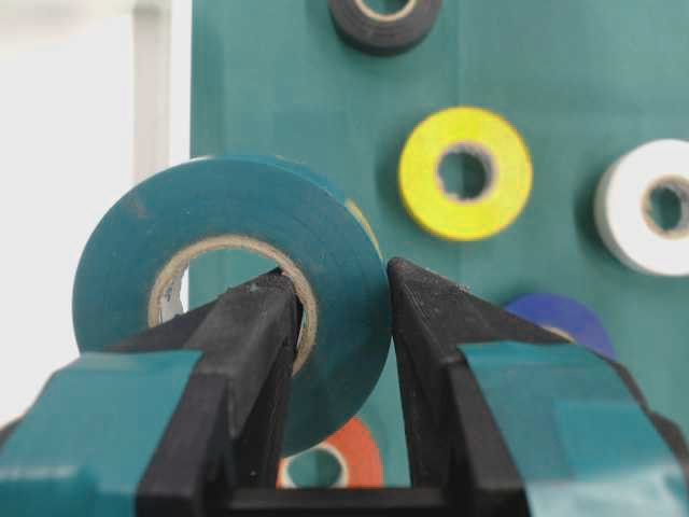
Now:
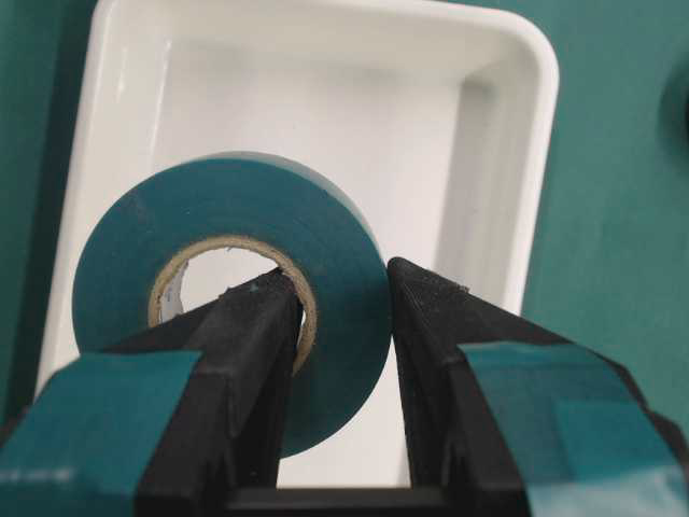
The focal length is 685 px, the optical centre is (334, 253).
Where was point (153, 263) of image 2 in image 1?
moved
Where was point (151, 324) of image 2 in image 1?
on the gripper
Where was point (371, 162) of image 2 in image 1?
[63, 87]
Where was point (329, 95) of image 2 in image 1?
[18, 34]
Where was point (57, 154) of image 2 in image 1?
out of view
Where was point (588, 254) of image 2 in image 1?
[265, 140]
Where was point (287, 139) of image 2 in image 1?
out of view
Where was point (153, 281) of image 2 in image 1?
moved
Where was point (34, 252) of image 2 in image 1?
out of view
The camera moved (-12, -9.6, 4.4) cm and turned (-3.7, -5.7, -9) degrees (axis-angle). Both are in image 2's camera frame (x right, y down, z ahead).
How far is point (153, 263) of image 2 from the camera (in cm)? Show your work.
In image 1: it moved, so can't triangulate
Depth by eye ≈ 14.2 cm
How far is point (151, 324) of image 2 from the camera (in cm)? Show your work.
In image 1: it moves with the camera, so can't triangulate
Depth by eye ≈ 14.5 cm
